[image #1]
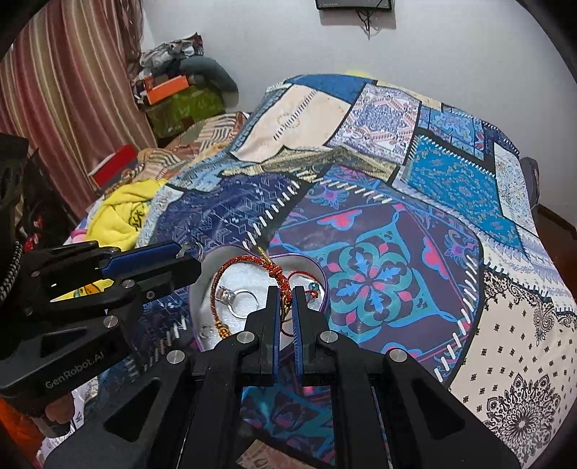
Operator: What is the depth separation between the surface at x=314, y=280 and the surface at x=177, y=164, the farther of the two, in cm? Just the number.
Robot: 57.4
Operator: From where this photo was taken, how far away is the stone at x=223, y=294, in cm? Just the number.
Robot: 14.9
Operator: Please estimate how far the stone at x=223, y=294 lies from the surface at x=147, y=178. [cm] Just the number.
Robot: 70.4
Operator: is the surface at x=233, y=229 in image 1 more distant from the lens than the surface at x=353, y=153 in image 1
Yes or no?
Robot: no
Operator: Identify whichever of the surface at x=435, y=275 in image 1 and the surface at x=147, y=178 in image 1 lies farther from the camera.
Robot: surface at x=147, y=178 in image 1
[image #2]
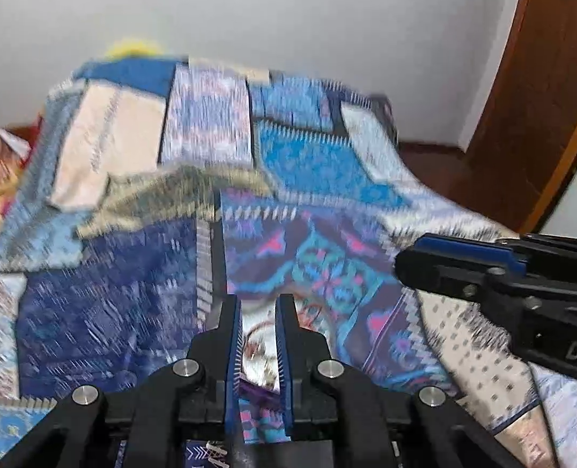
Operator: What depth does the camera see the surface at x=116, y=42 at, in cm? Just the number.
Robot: 101.4
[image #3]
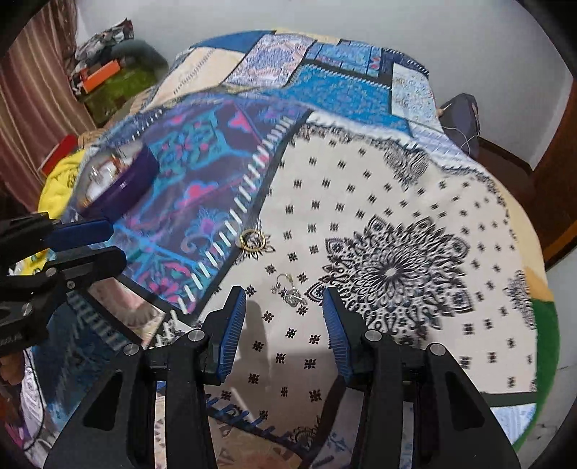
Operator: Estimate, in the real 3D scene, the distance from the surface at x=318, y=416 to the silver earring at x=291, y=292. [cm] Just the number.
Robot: 7.8
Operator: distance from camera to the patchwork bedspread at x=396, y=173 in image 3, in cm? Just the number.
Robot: 16.3
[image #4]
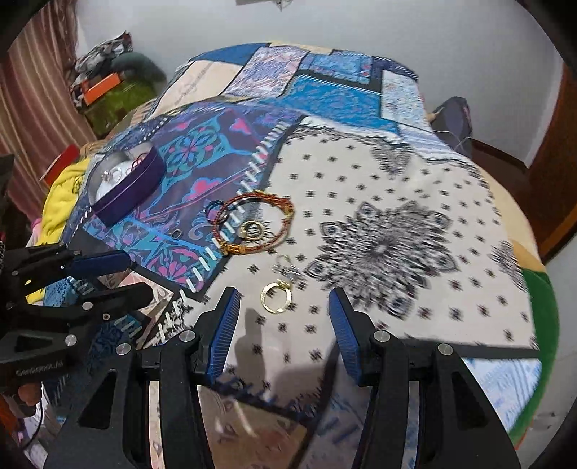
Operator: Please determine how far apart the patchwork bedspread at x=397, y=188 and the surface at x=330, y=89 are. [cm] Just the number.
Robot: 40.1
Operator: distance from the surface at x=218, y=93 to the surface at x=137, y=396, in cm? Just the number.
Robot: 60.6
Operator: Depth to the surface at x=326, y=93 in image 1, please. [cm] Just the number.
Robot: 47.1
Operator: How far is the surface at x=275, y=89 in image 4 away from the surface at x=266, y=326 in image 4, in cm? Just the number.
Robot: 50.9
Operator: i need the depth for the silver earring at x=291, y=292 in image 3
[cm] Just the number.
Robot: 13.9
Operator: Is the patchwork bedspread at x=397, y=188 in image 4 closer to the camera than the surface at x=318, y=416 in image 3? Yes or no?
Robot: no
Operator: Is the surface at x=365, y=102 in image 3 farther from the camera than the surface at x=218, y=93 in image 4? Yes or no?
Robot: no
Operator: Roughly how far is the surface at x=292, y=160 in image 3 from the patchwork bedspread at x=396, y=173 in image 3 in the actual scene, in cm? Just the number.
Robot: 8.9
